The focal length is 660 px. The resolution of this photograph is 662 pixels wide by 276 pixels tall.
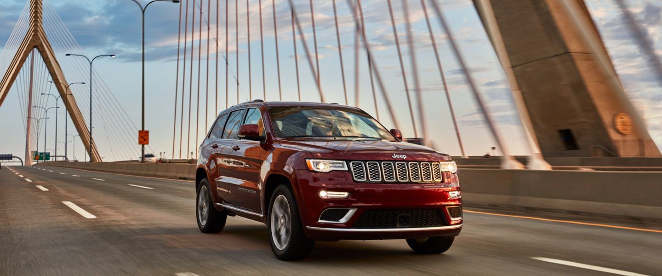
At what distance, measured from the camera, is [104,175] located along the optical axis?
34.2m

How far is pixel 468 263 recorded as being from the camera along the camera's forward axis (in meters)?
6.14

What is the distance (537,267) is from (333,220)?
6.25ft

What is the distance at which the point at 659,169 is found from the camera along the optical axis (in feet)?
63.2

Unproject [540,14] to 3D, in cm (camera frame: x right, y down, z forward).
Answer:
(650, -381, 2039)

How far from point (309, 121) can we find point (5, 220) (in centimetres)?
588

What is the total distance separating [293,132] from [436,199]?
1845 millimetres

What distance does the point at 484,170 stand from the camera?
1286 centimetres

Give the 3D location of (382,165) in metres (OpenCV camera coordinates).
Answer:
(0.46, 0.24, 5.89)

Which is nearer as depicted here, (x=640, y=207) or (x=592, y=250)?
(x=592, y=250)

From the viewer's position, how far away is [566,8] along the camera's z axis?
16.0m

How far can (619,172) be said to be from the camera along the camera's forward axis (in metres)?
9.98

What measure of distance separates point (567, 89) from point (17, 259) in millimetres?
18189

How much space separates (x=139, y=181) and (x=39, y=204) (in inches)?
462

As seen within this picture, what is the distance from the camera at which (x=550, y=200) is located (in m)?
11.1

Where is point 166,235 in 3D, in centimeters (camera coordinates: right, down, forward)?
(-208, 124, 833)

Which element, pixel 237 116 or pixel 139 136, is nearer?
pixel 237 116

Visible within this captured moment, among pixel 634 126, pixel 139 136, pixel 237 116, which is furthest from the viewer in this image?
pixel 139 136

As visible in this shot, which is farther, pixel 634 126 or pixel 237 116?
pixel 634 126

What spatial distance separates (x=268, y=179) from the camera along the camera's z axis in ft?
21.9

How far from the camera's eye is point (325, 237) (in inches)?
231

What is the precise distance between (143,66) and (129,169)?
6246mm

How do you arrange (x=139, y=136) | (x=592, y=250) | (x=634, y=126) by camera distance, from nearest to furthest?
(x=592, y=250) → (x=634, y=126) → (x=139, y=136)
